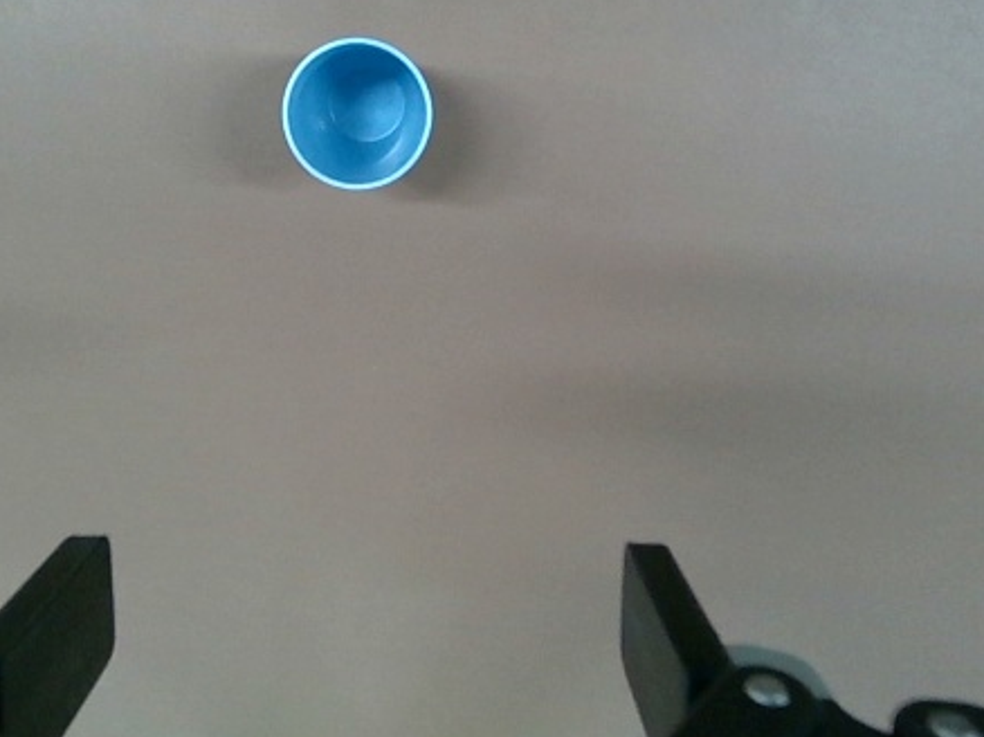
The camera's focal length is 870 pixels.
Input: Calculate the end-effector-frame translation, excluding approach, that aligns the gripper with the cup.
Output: 0.035 m to the left and 0.105 m up
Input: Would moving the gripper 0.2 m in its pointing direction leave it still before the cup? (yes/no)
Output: Yes
